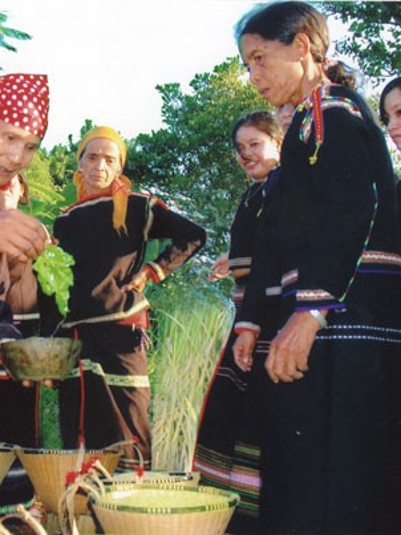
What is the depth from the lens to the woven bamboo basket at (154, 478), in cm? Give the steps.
Edge pixels: (111, 477), (199, 479)
Actual size across the line of sight ≈ 33.5 cm
Apparent size = √((199 - 111)² + (479 - 477)²) = 88 px
Focal length ≈ 820 px
Depth = focal length × actual size / apparent size = 820 × 33.5 / 88 = 312.2 cm
